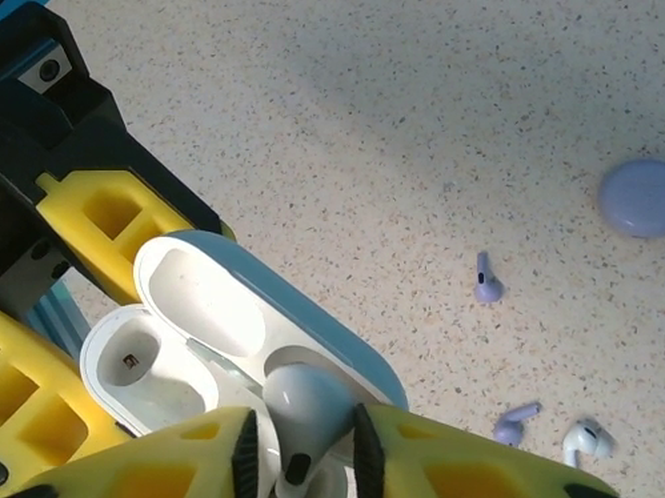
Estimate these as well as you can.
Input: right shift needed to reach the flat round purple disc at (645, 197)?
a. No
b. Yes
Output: b. Yes
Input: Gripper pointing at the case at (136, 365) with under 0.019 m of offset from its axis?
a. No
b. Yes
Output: a. No
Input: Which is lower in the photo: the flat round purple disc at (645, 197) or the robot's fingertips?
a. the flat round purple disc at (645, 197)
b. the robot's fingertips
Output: b. the robot's fingertips
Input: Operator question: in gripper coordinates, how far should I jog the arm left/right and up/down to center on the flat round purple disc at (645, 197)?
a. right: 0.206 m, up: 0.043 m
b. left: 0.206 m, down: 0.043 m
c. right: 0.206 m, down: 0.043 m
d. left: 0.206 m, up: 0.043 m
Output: c. right: 0.206 m, down: 0.043 m
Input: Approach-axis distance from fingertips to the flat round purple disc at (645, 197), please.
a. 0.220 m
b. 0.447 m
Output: a. 0.220 m
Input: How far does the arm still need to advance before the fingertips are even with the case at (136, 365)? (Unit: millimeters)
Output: 15 mm
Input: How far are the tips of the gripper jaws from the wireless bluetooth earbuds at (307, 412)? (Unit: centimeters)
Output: 0.7 cm
